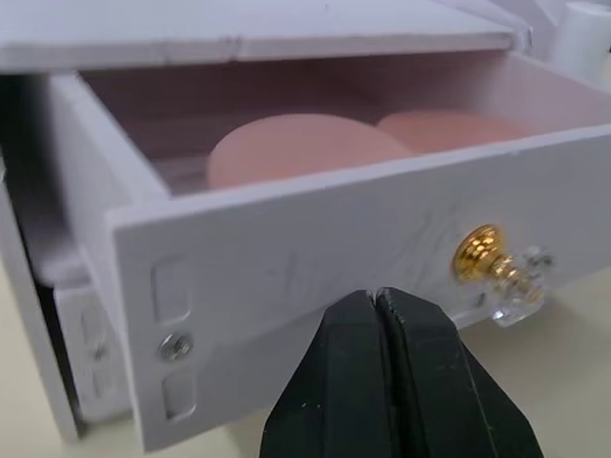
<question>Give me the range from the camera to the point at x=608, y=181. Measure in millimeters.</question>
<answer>135 mm from the camera.</answer>
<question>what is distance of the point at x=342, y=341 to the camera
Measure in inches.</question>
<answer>Looks like 3 in.</answer>
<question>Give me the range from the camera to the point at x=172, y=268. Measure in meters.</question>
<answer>The point at x=172, y=268 sits about 0.08 m away.</answer>
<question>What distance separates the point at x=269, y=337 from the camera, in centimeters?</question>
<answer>9 cm.</answer>
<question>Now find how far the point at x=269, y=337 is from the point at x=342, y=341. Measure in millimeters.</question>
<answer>Close to 24 mm.</answer>
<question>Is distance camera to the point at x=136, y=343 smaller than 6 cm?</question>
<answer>No</answer>
